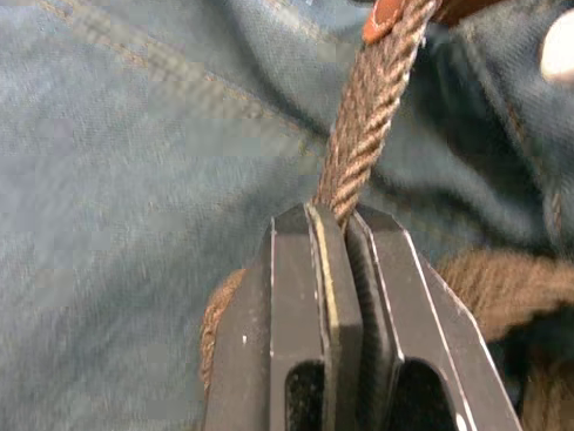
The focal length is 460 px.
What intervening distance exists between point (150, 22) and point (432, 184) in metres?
0.10

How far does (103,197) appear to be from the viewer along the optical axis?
0.12 m

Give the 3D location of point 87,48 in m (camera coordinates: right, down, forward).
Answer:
(-0.064, -0.054, 0.148)

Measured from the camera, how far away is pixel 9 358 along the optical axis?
0.10 metres

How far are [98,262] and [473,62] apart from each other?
10.8 centimetres

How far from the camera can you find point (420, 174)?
0.403ft

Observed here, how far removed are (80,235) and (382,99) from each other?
0.08 meters

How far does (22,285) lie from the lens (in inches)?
4.42

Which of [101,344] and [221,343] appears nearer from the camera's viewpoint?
[221,343]

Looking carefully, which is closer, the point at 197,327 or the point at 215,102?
the point at 197,327

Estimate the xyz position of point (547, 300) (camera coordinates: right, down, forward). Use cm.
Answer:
(4.7, 1.5, 8.2)

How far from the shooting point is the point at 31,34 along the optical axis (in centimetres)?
14.9

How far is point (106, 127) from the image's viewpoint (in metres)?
0.14

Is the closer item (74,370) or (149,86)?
(74,370)

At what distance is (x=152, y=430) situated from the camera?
10.2 cm

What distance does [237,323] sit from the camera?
2.46 inches

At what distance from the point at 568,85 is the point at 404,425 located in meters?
0.09

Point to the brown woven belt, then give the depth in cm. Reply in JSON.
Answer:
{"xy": [370, 119], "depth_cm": 8.2}
